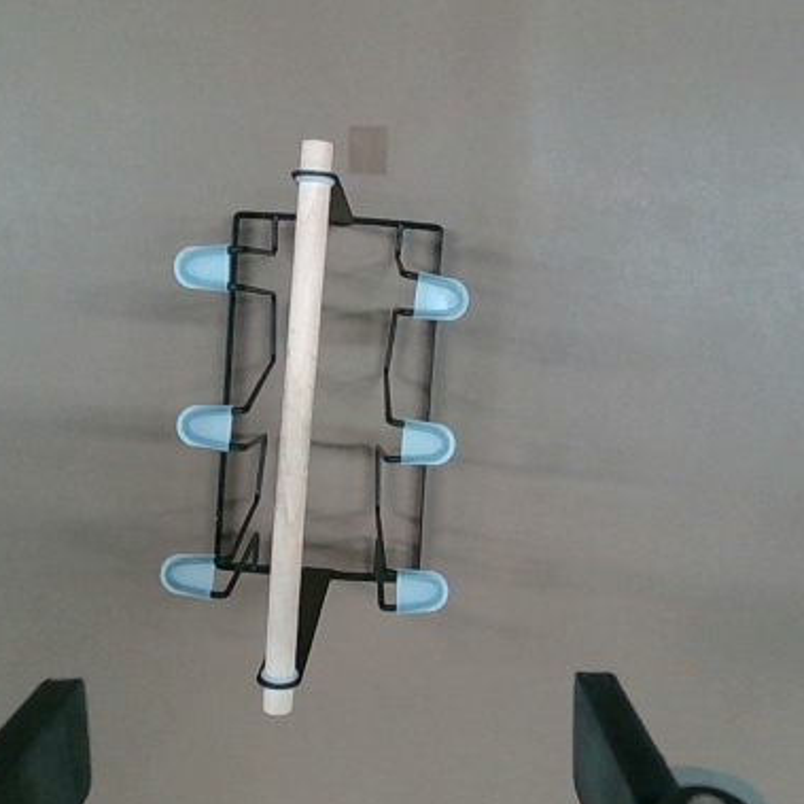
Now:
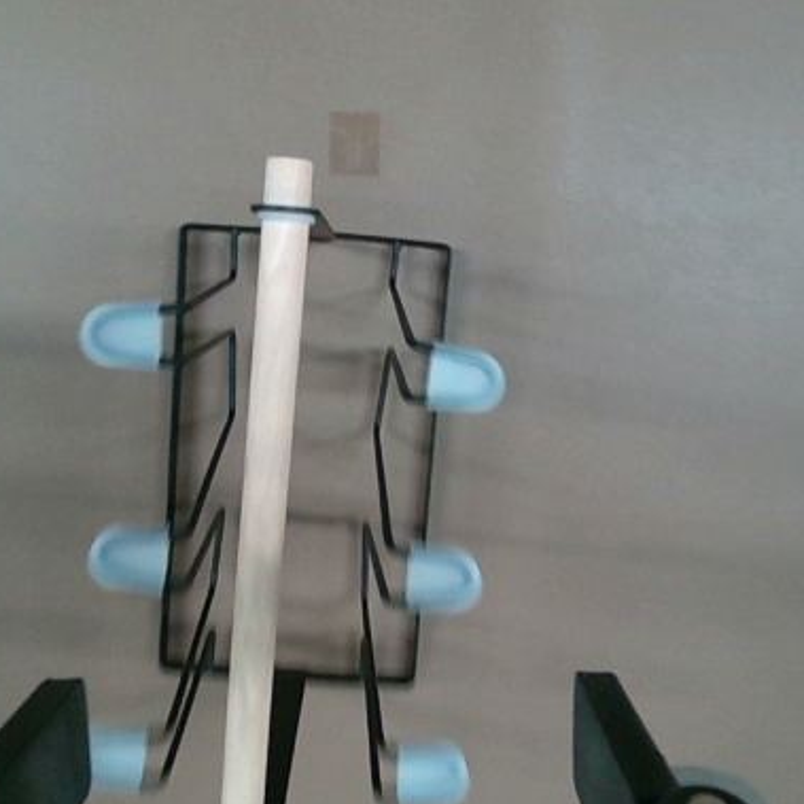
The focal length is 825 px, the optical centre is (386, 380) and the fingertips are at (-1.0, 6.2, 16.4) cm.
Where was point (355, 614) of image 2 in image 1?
[370, 522]
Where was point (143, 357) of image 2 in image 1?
[216, 282]
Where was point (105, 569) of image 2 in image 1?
[185, 438]
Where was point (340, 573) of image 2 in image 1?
[358, 490]
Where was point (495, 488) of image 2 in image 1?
[481, 421]
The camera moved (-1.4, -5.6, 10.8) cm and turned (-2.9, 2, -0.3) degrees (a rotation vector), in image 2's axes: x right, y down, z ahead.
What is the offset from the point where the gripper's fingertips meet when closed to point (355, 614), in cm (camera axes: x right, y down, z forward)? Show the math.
Same point in image 1: (370, 522)
Lens distortion: small
Without the rotation = (370, 522) rotated by (2.9, -2, 0.3) degrees = (341, 479)
Shift in y = 479 - 614 = -135 px
Pixels from centre = 479 - 380 = 99 px
Depth = (focal length * move down - pixels from centre * move ahead) / shift = (825 * (-5.6) - 99 * 10.8) / (-135) = (-4620 - 1069.2) / (-135) = -5689.2 / (-135) = 42.1 cm
Right of the camera = (x - centre x) * depth / focal length = (355 - 386) * 42.1 / 825 = -1.6 cm
Down from the camera = (y - centre y) * depth / focal length = (614 - 380) * 42.1 / 825 = 11.9 cm
Offset = (right, down, depth) - fingertips = (-1.6, 11.9, 42.1) - (-1.0, 6.2, 16.4) = (-0.6, 5.7, 25.7) cm
Between the fingers? no
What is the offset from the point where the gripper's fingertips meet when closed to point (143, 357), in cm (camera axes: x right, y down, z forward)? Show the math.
Same point in image 1: (216, 282)
Lens distortion: small
Without the rotation = (216, 282) rotated by (2.9, -2, 0.3) degrees = (185, 237)
Shift in y = 237 - 357 = -120 px
Pixels from centre = 237 - 380 = -143 px
Depth = (focal length * move down - pixels from centre * move ahead) / shift = (825 * (-5.6) - (-143) * 10.8) / (-120) = (-4620 - (-1544.4)) / (-120) = -3075.6 / (-120) = 25.6 cm
Right of the camera = (x - centre x) * depth / focal length = (143 - 386) * 25.6 / 825 = -7.5 cm
Down from the camera = (y - centre y) * depth / focal length = (357 - 380) * 25.6 / 825 = -0.7 cm
Offset = (right, down, depth) - fingertips = (-7.5, -0.7, 25.6) - (-1.0, 6.2, 16.4) = (-6.5, -6.9, 9.2) cm
Between the fingers? no
